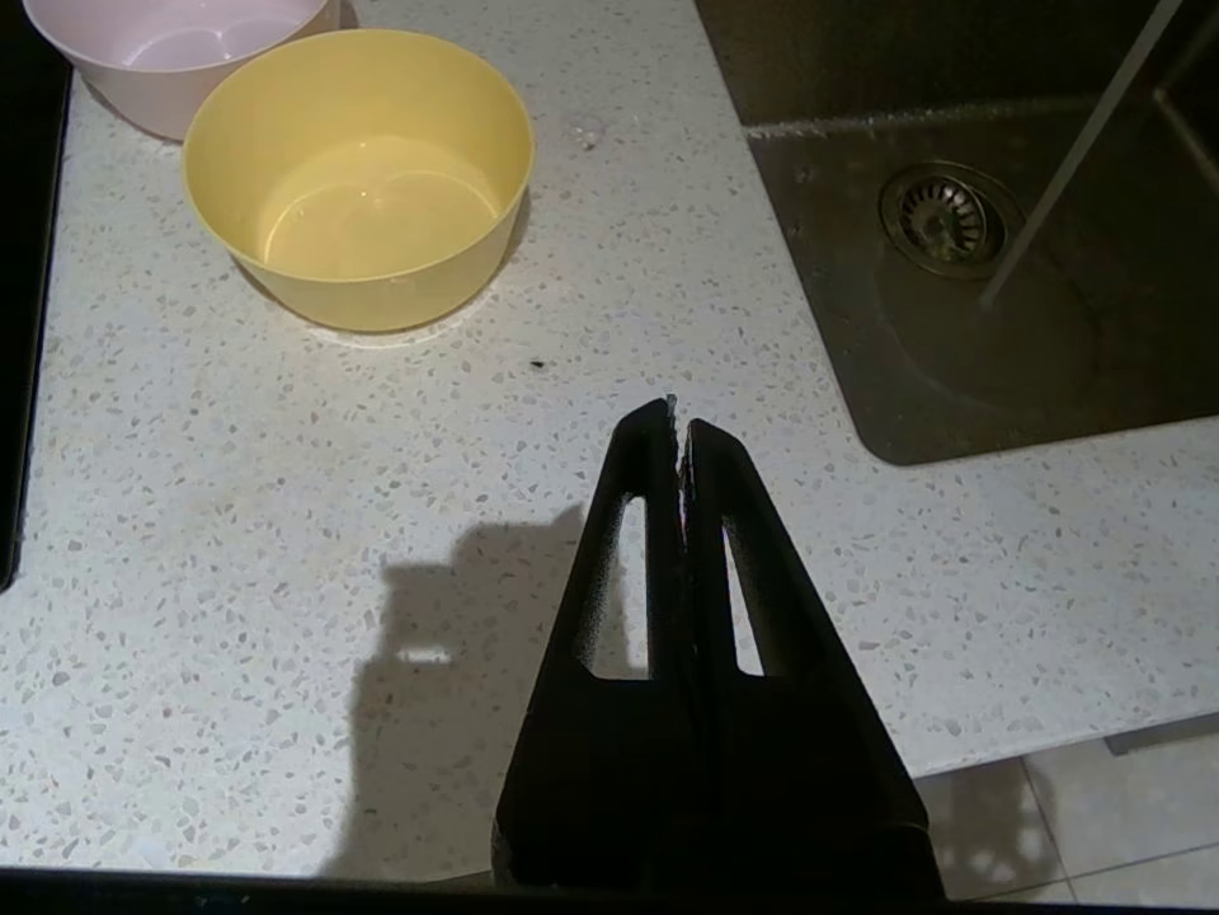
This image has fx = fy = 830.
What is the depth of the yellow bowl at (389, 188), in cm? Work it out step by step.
Physical span ≈ 12.1 cm
Endpoints: (258, 57), (485, 284)
Apparent span = √((485 − 258)² + (284 − 57)²) = 321 px
Distance = focal length × physical span ÷ apparent span = 830 × 12.1 ÷ 321 = 31.3 cm
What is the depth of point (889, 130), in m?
0.693
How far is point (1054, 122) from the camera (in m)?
0.712
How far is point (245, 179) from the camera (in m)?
0.310
